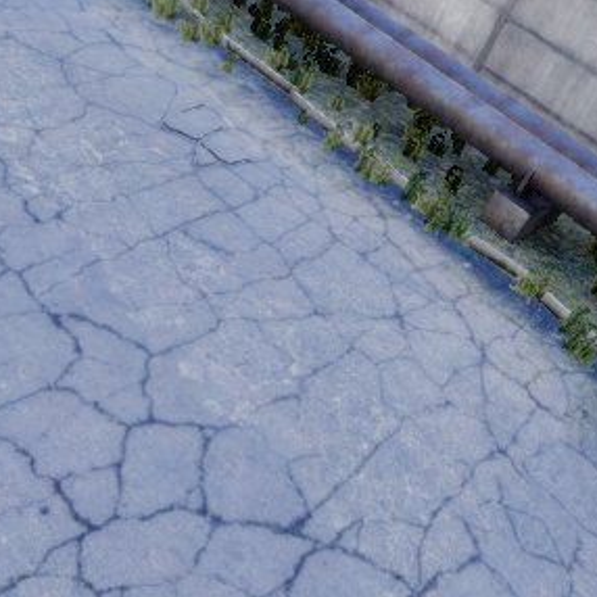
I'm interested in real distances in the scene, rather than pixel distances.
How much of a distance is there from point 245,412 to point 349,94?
681 centimetres

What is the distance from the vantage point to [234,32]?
424 inches

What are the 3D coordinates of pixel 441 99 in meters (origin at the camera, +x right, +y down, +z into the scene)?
(1.97, -2.76, 8.73)

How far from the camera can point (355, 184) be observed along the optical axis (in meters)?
8.44

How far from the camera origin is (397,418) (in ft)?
19.0

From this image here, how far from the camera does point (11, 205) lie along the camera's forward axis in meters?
6.03

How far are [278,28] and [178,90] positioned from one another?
369 centimetres

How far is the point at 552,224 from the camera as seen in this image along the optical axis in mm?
9619

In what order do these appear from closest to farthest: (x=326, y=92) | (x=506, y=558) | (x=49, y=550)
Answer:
(x=49, y=550), (x=506, y=558), (x=326, y=92)

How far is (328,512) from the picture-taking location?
495 centimetres

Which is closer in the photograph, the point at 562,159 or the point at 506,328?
the point at 506,328

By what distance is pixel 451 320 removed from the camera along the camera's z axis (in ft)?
23.1

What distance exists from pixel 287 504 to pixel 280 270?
247cm

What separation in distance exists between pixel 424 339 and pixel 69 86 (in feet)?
16.5

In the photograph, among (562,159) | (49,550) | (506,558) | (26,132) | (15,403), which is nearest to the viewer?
(49,550)

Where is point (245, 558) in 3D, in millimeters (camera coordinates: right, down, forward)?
(-310, 1577, 4519)

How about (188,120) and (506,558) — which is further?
(188,120)

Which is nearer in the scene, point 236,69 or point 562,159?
point 562,159

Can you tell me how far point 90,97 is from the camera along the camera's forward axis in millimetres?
7766

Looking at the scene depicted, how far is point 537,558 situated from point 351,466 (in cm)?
155

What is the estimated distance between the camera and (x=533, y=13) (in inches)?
404

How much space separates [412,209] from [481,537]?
4366 mm

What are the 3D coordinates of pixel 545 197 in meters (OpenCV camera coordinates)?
(3.18, -1.33, 8.25)
